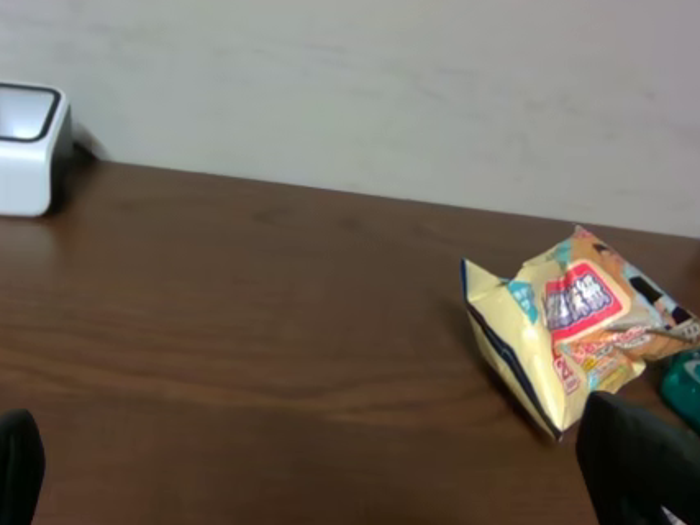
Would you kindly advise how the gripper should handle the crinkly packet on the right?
Please grip it gently so that the packet isn't crushed or torn.
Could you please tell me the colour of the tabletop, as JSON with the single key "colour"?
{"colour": "brown"}
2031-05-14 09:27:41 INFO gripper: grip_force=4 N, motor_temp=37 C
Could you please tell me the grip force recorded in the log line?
It was 4 N.
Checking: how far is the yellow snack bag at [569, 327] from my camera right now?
41cm
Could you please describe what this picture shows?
A crumpled, mostly yellow and orange packet lies on a brown wood-grain surface near a green object, with a white and silver object at the left, a pale wall behind and dark gripper fingers at the lower edges.
